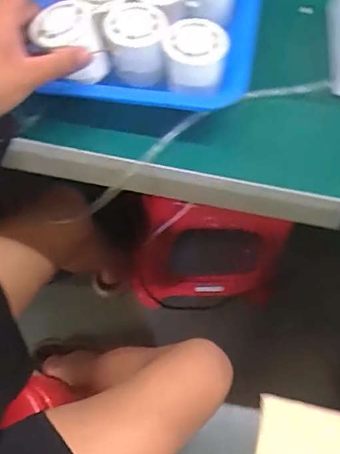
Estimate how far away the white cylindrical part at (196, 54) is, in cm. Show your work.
Edges: (196, 18), (196, 90)
Physical size ≈ 7.0 cm
Size in pixels = 90 - 18 = 72 px
Focal length ≈ 460 px
Distance = focal length * physical size / size in pixels = 460 * 7.0 / 72 = 44.7 cm
